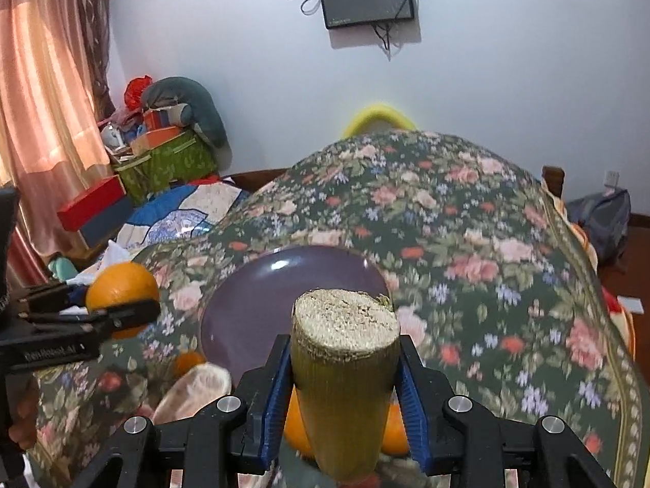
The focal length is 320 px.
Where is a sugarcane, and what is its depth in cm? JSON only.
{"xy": [345, 349], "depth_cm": 8.9}
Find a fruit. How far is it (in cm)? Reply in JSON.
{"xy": [123, 282], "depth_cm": 18.8}
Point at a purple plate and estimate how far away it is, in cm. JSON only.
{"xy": [248, 310], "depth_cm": 32.8}
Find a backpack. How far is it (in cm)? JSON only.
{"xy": [604, 213], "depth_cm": 99.1}
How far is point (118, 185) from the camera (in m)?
0.981
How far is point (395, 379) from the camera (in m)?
0.102
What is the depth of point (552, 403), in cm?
20.5
